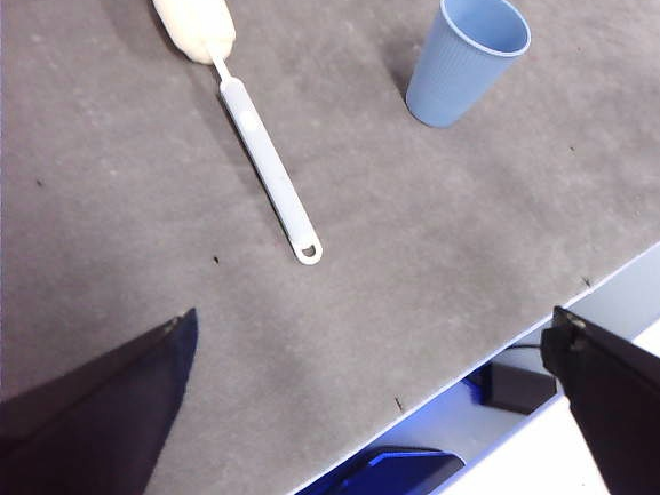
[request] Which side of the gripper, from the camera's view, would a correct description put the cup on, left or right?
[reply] right
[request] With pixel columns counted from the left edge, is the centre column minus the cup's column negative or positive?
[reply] negative
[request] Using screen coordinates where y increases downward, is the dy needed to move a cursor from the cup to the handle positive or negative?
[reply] positive
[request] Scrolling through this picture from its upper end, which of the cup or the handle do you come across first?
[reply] the cup
